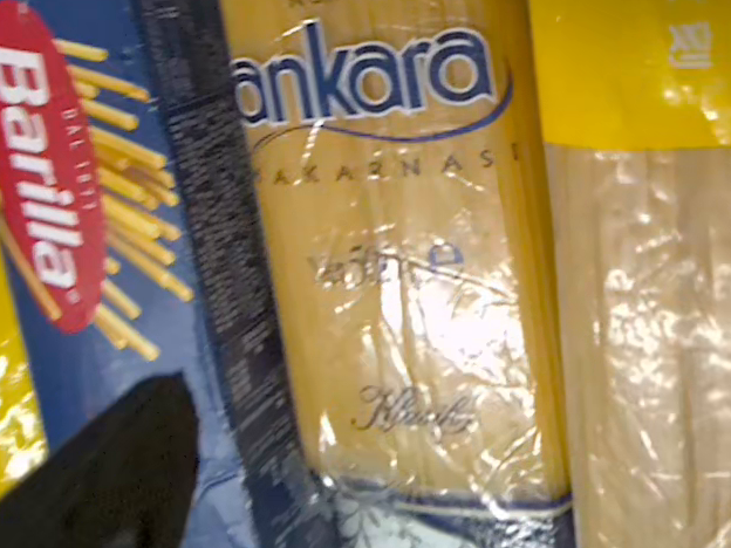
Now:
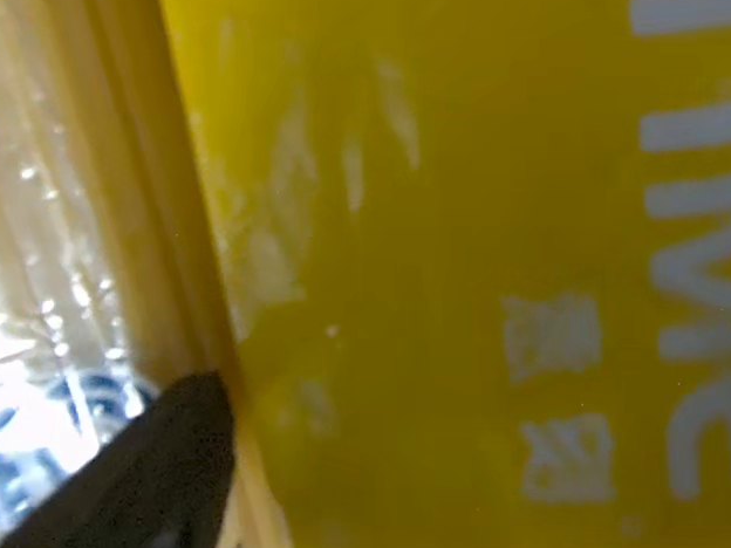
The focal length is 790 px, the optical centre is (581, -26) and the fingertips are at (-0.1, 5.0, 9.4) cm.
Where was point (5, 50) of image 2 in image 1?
out of view
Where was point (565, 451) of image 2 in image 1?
[689, 40]
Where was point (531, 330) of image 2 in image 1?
out of view
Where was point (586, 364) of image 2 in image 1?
out of view
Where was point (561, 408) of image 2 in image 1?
[688, 17]
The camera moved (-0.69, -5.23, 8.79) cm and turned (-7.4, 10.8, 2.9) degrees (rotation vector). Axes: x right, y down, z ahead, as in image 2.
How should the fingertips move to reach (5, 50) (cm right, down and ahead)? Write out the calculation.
In image 1: out of view, so can't triangulate
Depth by eye ≈ 8.4 cm
Right of the camera = (x - centre x) * depth / focal length = (5 - 581) * 8.4 / 790 = -6.1 cm
Down from the camera = (y - centre y) * depth / focal length = (50 - (-26)) * 8.4 / 790 = 0.8 cm
Offset = (right, down, depth) - fingertips = (-6.1, 0.8, 8.4) - (-0.1, 5.0, 9.4) = (-6.0, -4.2, -1.0) cm
If I closed now, would that point be between the fingertips? no
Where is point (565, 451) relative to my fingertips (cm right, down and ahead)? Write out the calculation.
In image 1: (689, 40)
Lens distortion: small
Corrected for the turn = (689, 40) rotated by (7.4, -10.8, -2.9) degrees = (540, -64)
Parallax in y = -64 - 451 = -515 px
Pixels from centre = -64 - (-26) = -38 px
Depth = (focal length * move down - pixels from centre * move ahead) / parallax = (790 * (-5.23) - (-38) * 8.79) / (-515) = (-4131.7 - (-334.02)) / (-515) = -3797.68 / (-515) = 7.4 cm
Right of the camera ≈ -0.1 cm
Down from the camera ≈ 4.2 cm
Offset = (right, down, depth) - fingertips = (-0.1, 4.2, 7.4) - (-0.1, 5.0, 9.4) = (0.0, -0.8, -2.0) cm
If I closed now, would that point be between the fingertips? maybe
